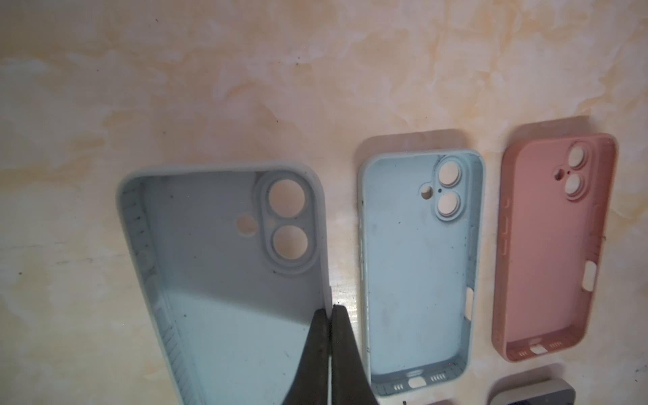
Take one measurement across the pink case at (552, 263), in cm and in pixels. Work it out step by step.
Real size ≈ 16.0 cm
Opposite edges: (547, 352), (560, 137)
Size in pixels = sqrt((560 - 547)^2 + (352 - 137)^2) = 215 px
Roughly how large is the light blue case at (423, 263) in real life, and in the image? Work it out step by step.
Real size ≈ 16.3 cm
Opposite edges: (420, 152), (428, 385)
Size in pixels = sqrt((428 - 420)^2 + (385 - 152)^2) = 233 px
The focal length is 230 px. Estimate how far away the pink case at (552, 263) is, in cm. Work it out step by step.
Distance = focal length * real size / size in pixels = 230 * 16.0 / 215 = 17.1 cm
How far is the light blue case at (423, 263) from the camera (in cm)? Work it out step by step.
Distance = focal length * real size / size in pixels = 230 * 16.3 / 233 = 16.1 cm
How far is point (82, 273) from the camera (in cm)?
11.8
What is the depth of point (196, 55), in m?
0.109
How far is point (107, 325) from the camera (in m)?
0.124
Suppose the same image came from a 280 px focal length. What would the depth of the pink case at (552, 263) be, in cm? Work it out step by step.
Distance = focal length * real size / size in pixels = 280 * 16.0 / 215 = 20.8 cm
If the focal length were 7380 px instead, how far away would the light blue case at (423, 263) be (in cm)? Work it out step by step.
Distance = focal length * real size / size in pixels = 7380 * 16.3 / 233 = 516.3 cm
